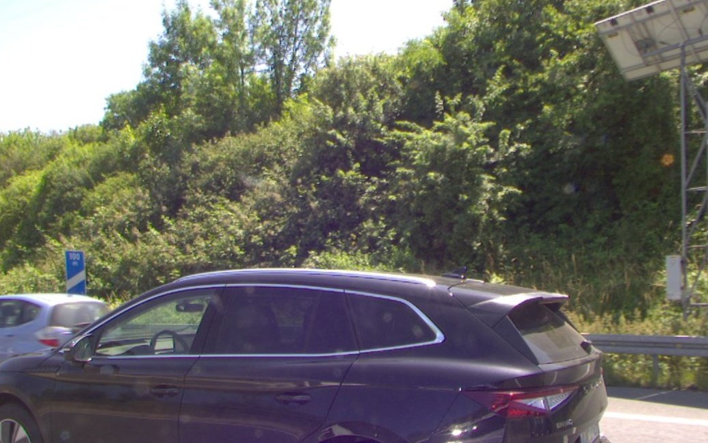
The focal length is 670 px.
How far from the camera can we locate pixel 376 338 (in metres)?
3.42

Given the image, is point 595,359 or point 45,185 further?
point 45,185

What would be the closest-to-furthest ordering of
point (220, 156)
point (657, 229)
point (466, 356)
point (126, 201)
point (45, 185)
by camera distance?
1. point (466, 356)
2. point (657, 229)
3. point (220, 156)
4. point (126, 201)
5. point (45, 185)

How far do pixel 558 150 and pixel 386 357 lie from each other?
1539cm

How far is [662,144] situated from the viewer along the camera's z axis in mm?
17068

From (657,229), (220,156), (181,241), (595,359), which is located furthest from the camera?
(220,156)

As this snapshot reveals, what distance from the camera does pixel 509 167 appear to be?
1828 cm

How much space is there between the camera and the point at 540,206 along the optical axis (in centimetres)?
1779

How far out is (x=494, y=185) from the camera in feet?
57.7

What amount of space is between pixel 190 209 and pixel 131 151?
6.82 meters

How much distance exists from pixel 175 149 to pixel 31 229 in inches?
292

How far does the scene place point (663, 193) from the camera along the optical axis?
17.5 metres

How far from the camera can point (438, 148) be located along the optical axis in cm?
1814

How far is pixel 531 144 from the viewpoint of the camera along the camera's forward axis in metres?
18.4

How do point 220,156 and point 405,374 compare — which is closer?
point 405,374

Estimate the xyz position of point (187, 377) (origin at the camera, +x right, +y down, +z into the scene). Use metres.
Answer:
(-0.96, 0.86, 3.75)

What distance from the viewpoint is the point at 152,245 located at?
22.5 metres

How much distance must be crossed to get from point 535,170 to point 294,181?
7227mm

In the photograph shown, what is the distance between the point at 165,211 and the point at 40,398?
19970mm

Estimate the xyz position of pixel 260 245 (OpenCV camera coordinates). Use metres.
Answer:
(-2.71, 0.66, 19.22)

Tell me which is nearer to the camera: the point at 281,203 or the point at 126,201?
the point at 281,203

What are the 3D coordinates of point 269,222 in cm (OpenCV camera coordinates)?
(-249, 3, 1953)

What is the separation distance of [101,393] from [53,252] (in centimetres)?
2373
